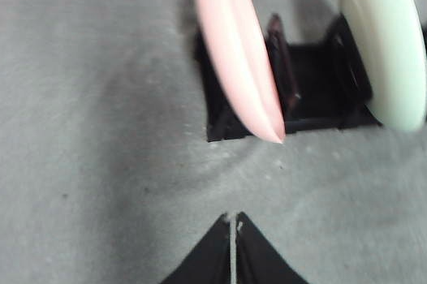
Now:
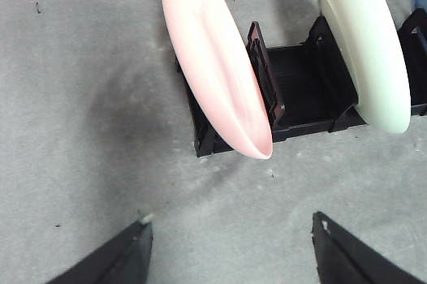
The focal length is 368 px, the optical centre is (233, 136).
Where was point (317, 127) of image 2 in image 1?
[329, 122]
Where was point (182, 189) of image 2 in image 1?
[190, 171]
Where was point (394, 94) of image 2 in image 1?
[410, 86]
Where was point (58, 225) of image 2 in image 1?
[64, 195]
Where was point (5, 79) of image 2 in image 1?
[26, 49]
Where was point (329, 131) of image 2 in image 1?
[340, 128]
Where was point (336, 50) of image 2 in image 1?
[353, 47]
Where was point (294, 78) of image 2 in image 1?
[308, 75]
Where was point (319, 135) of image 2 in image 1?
[329, 131]
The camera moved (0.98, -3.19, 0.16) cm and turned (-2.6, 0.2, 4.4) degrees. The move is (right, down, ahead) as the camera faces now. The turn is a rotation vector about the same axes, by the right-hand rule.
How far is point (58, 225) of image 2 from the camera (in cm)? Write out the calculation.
In image 1: (64, 195)
Lens distortion: small
Corrected for the turn = (64, 195) rotated by (2.6, -0.2, -4.4) degrees = (68, 191)
Shift in y = 191 - 225 = -34 px
Pixels from centre = 191 - 136 = 55 px
Depth = (focal length * move down - pixels from centre * move ahead) / shift = (368 * (-3.19) - 55 * 0.16) / (-34) = (-1173.92 - 8.8) / (-34) = -1182.72 / (-34) = 34.8 cm
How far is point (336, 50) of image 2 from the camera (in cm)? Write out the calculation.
In image 1: (353, 47)
Lens distortion: small
Corrected for the turn = (353, 47) rotated by (2.6, -0.2, -4.4) degrees = (345, 20)
Shift in y = 20 - 50 = -30 px
Pixels from centre = 20 - 136 = -116 px
Depth = (focal length * move down - pixels from centre * move ahead) / shift = (368 * (-3.19) - (-116) * 0.16) / (-30) = (-1173.92 - (-18.56)) / (-30) = -1155.36 / (-30) = 38.5 cm
